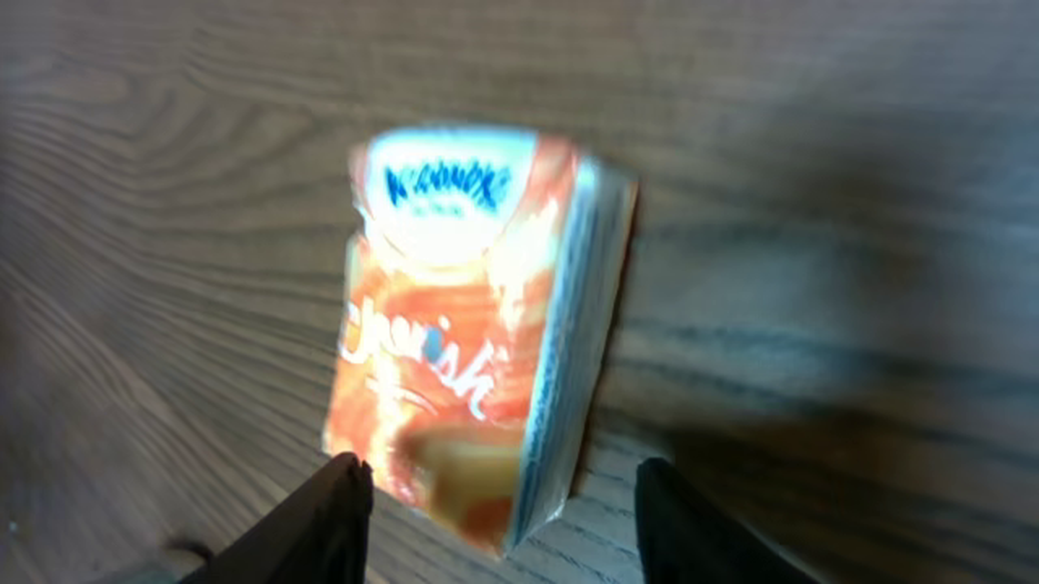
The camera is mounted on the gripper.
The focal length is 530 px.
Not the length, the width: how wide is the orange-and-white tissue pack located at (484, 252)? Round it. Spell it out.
Five centimetres.
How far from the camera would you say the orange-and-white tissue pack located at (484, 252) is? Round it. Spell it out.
Nine centimetres.
